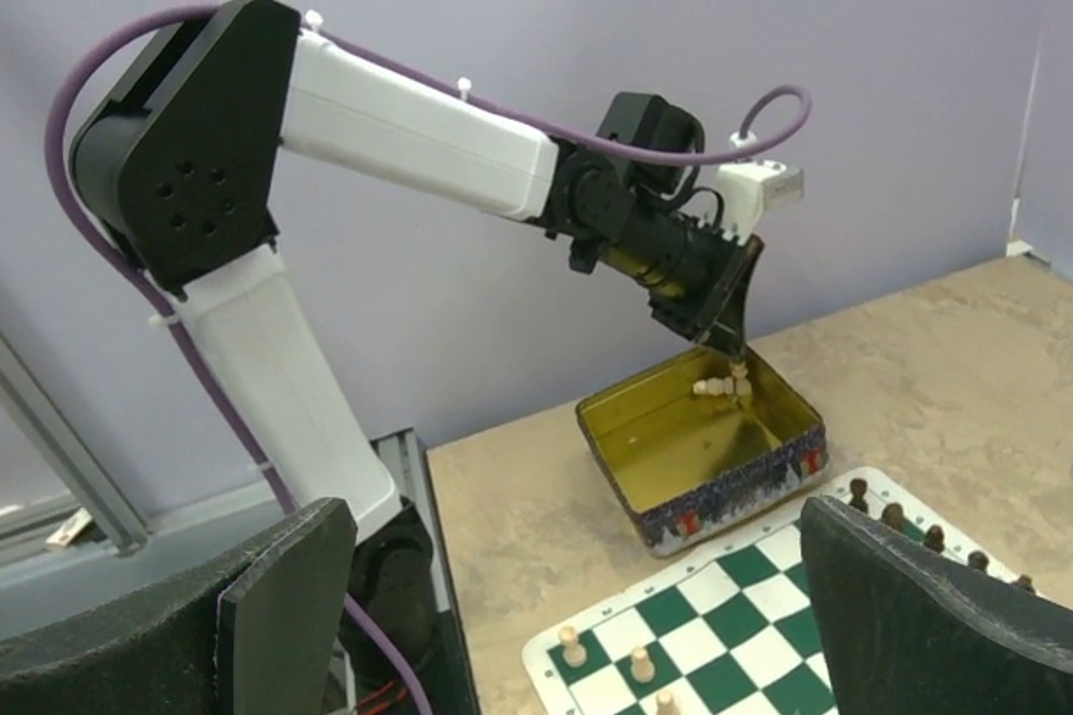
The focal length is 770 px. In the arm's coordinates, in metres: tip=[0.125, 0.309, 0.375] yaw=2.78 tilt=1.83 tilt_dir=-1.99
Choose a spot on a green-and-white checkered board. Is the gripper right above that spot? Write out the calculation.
Green-and-white checkered board: at (715, 615)
Going straight down, the gripper lands: below the picture
Error right in the picture ≈ 0.028 m
Error up in the picture ≈ 0.264 m
Picture right, in the arm's axes = (cos(yaw), sin(yaw)) = (cos(2.78), sin(2.78)) = (-0.935, 0.354)
Picture up, in the arm's axes = (-sin(yaw), cos(yaw)) = (-0.354, -0.935)
Move = error right * picture right + error up * picture up = 0.028 * (-0.935, 0.354) + 0.264 * (-0.354, -0.935) = (-0.120, -0.237) m
New position = tip + move = (0.125, 0.309) + (-0.120, -0.237) = (0.005, 0.072) m
Distance to move = sqrt((-0.120)^2 + (-0.237)^2) = 0.266 m
Lined up (within 0.02 m)? 0.266 >= 0.02, so no
